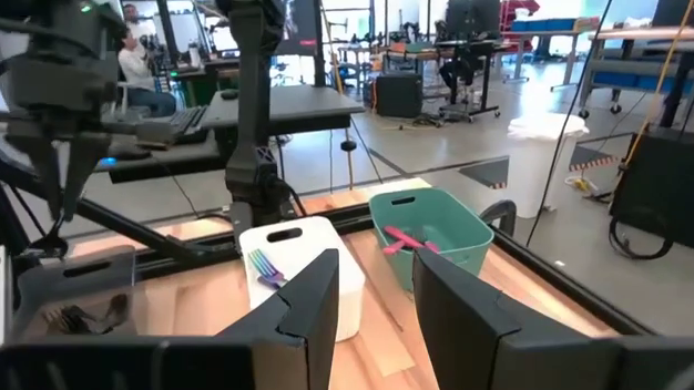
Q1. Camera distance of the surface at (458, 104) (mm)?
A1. 4944 mm

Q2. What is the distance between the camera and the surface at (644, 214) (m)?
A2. 2.015 m

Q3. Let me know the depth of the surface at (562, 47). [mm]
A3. 5253 mm

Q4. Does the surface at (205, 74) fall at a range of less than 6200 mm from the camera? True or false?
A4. true

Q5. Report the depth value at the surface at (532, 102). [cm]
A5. 496.9 cm

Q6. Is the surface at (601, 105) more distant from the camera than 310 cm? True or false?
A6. true

